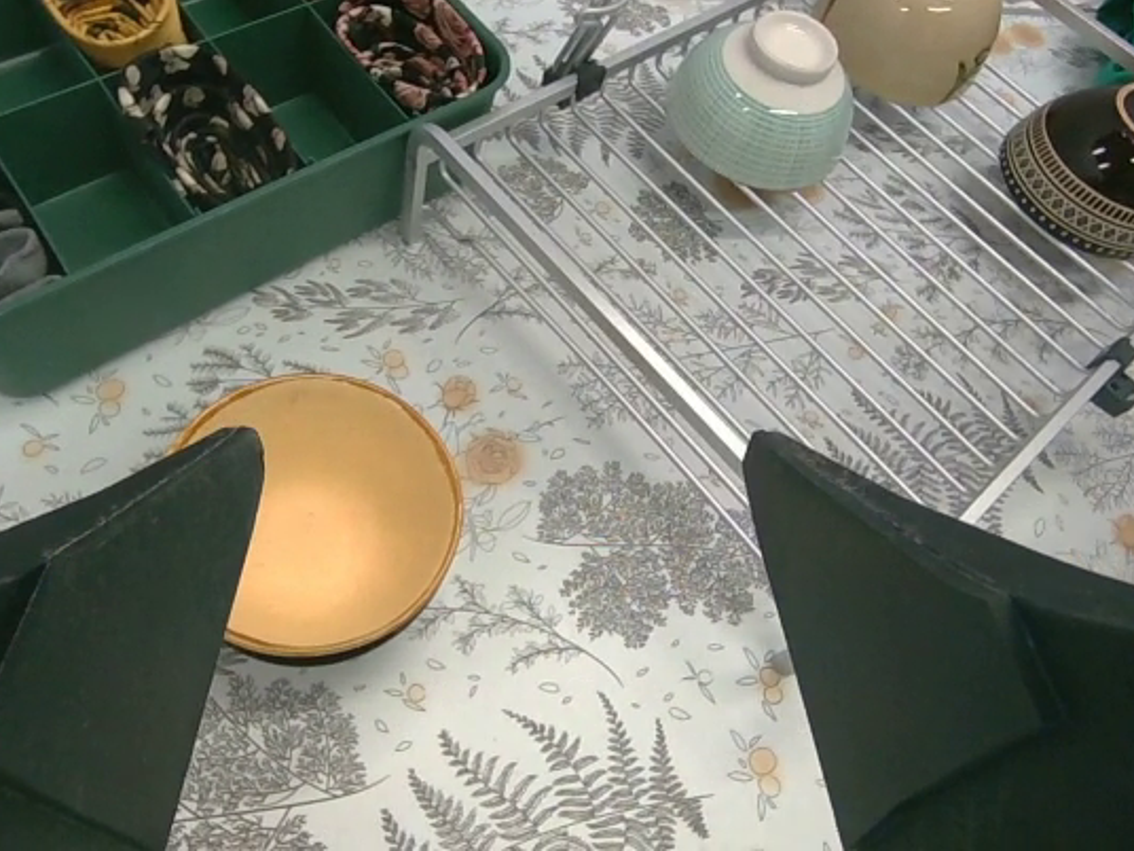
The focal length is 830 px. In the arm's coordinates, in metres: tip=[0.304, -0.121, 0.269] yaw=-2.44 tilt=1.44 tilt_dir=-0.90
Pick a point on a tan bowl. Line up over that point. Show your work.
Tan bowl: at (354, 542)
Spot straight below the gripper: (406, 691)
Offset right in the picture ≈ -0.029 m
Offset up in the picture ≈ 0.054 m
Picture right, in the arm's axes = (cos(yaw), sin(yaw)) = (cos(-2.44), sin(-2.44)) = (-0.764, -0.645)
Picture up, in the arm's axes = (-sin(yaw), cos(yaw)) = (0.645, -0.764)
Move = offset right · picture right + offset up · picture up = -0.029 · (-0.764, -0.645) + 0.054 · (0.645, -0.764) = (0.057, -0.023) m
Target = tip + move = (0.304, -0.121) + (0.057, -0.023) = (0.361, -0.144) m
Distance to move = √(0.057² + (-0.023)²) = 0.061 m
Lined up already (within 0.02 m)? 0.061 ≥ 0.02, so no
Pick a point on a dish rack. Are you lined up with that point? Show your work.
Dish rack: at (881, 316)
Spot straight below the gripper: (406, 691)
Offset right in the picture ≈ 0.265 m
Offset up in the picture ≈ 0.215 m
Picture right, in the arm's axes = (cos(yaw), sin(yaw)) = (cos(-2.44), sin(-2.44)) = (-0.764, -0.645)
Picture up, in the arm's axes = (-sin(yaw), cos(yaw)) = (0.645, -0.764)
Move = offset right · picture right + offset up · picture up = 0.265 · (-0.764, -0.645) + 0.215 · (0.645, -0.764) = (-0.064, -0.335) m
Target = tip + move = (0.304, -0.121) + (-0.064, -0.335) = (0.240, -0.456) m
Distance to move = √((-0.064)² + (-0.335)²) = 0.341 m
Lined up (within 0.02 m)? 0.341 ≥ 0.02, so no
